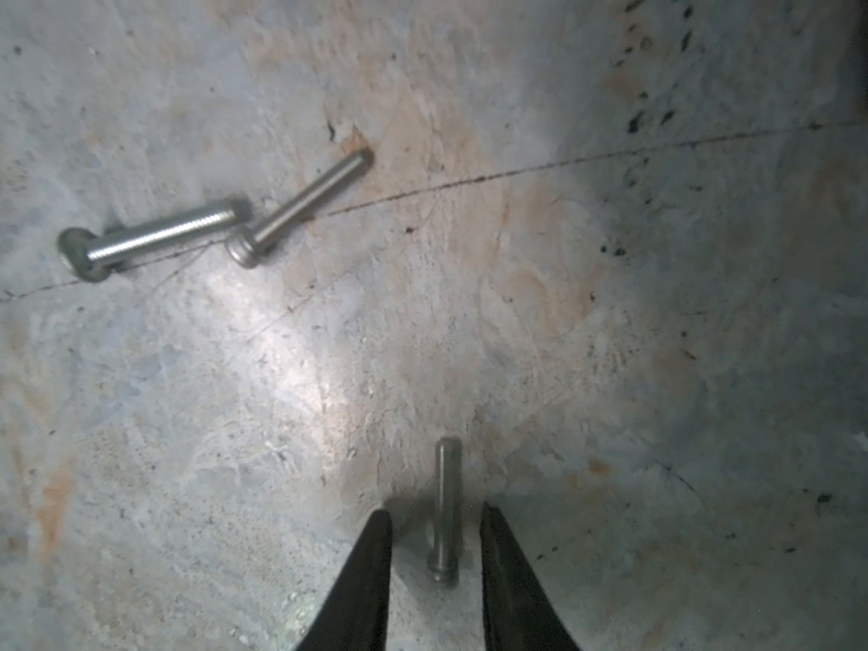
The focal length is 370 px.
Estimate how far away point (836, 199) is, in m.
0.083
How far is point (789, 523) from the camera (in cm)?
9.6
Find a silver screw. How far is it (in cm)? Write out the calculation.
Position in the image: (252, 240)
Opposite edges: (234, 258), (356, 151)
Size in the image = √((356 - 234)² + (258 - 151)²) = 162 px
Real size ≈ 3.7 cm
Depth = focal length × real size / size in the image = 370 × 3.7 / 162 = 8.5 cm
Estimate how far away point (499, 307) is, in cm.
8.9
